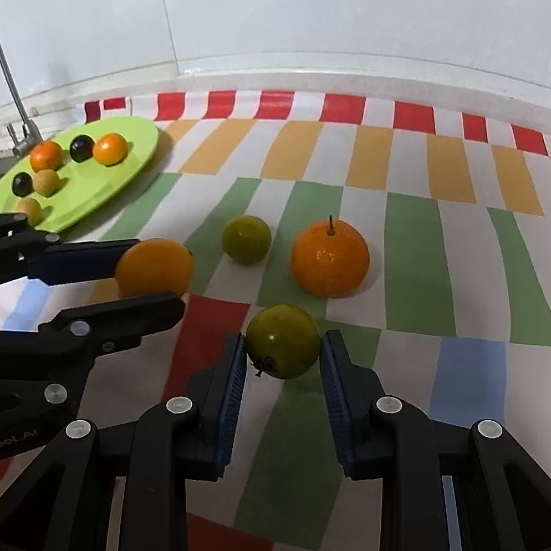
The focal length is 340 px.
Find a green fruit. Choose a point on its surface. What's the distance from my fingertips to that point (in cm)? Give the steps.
Where the fingertips would meet: pixel (285, 343), depth ≈ 12.9 cm
Green fruit: pixel (282, 333), depth ≈ 11.3 cm
Forward = object depth - fingertip depth = 11.3 - 12.9 = -1.6 cm
Right of the fingertips ≈ -0.1 cm
Down from the fingertips ≈ -0.8 cm
Distance = sqrt(forward^2 + right^2 + down^2) = sqrt((-1.6)^2 + (-0.1)^2 + (-0.8)^2) = 1.8 cm
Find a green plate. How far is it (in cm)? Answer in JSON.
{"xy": [91, 184], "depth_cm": 28.3}
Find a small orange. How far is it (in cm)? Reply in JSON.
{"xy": [110, 148], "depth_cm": 28.7}
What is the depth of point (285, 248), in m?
0.211
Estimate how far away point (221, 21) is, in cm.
31.9
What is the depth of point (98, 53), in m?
0.369
